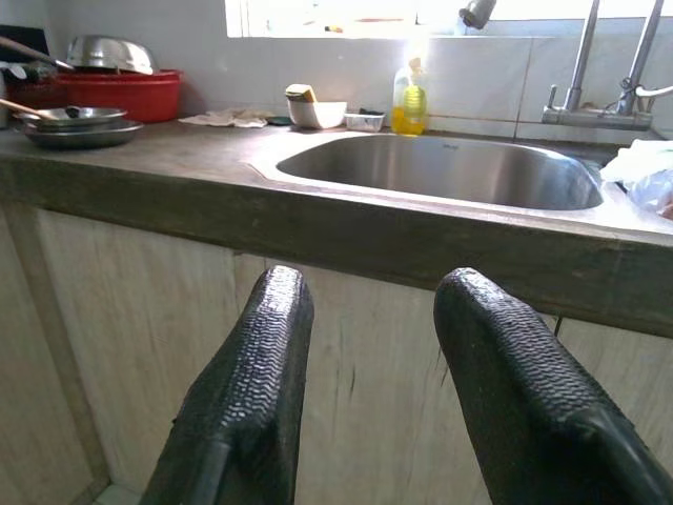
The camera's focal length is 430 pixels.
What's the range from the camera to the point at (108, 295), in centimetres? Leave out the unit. 74.2
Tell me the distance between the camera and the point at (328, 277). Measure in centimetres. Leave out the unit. 52.5
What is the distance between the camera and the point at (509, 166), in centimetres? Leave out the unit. 83.8
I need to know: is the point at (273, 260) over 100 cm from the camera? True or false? false
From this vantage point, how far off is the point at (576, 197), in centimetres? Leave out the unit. 65.7
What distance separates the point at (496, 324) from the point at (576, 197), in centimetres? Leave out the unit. 68.0
